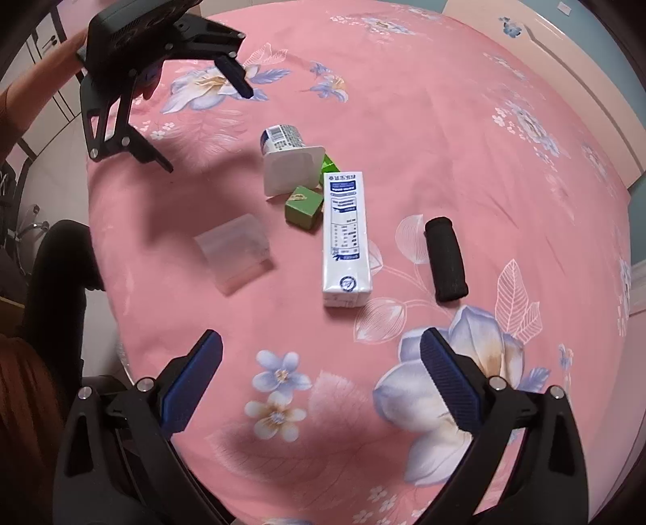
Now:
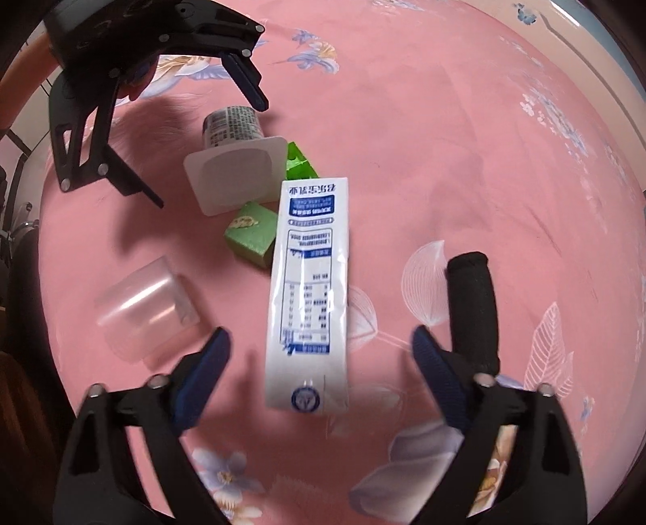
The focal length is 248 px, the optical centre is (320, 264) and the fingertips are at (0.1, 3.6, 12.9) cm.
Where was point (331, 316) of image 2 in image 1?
[359, 239]
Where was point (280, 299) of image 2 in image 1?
[329, 232]
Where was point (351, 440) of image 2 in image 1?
[372, 342]
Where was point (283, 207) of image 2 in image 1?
[326, 186]
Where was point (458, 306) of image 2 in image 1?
[433, 249]
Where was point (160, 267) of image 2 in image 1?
[249, 217]
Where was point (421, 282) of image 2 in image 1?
[408, 237]
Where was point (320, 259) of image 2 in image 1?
[350, 212]
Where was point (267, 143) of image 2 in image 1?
[312, 149]
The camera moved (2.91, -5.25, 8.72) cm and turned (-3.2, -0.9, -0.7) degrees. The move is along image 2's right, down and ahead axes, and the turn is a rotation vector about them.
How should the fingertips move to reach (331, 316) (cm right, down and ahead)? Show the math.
Same point in image 1: (359, 239)
Lens distortion: small
Without the rotation = (359, 239) rotated by (3.2, 0.9, 0.7) degrees = (364, 225)
Shift in y = 225 - 316 = -91 px
Pixels from centre = 225 - 264 = -39 px
Depth = (focal length * move down - pixels from centre * move ahead) / shift = (248 * (-5.25) - (-39) * 8.72) / (-91) = (-1302 - (-340.08)) / (-91) = -961.92 / (-91) = 10.6 cm
Right of the camera = (x - centre x) * depth / focal length = (331 - 320) * 10.6 / 248 = 0.5 cm
Down from the camera = (y - centre y) * depth / focal length = (316 - 264) * 10.6 / 248 = 2.2 cm
From the fingertips = (right, down, depth) - fingertips = (0.5, 2.2, 10.6) - (0.1, 3.6, 12.9) = (0.4, -1.4, -2.3) cm
Would the fingertips close on that exact spot? no
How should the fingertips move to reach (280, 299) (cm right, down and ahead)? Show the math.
Same point in image 1: (329, 232)
Lens distortion: small
Without the rotation = (329, 232) rotated by (3.2, 0.9, 0.7) degrees = (333, 218)
Shift in y = 218 - 299 = -81 px
Pixels from centre = 218 - 264 = -46 px
Depth = (focal length * move down - pixels from centre * move ahead) / shift = (248 * (-5.25) - (-46) * 8.72) / (-81) = (-1302 - (-401.12)) / (-81) = -900.88 / (-81) = 11.1 cm
Right of the camera = (x - centre x) * depth / focal length = (280 - 320) * 11.1 / 248 = -1.8 cm
Down from the camera = (y - centre y) * depth / focal length = (299 - 264) * 11.1 / 248 = 1.6 cm
From the fingertips = (right, down, depth) - fingertips = (-1.8, 1.6, 11.1) - (0.1, 3.6, 12.9) = (-1.9, -2.0, -1.8) cm
Would the fingertips close on that exact spot? no
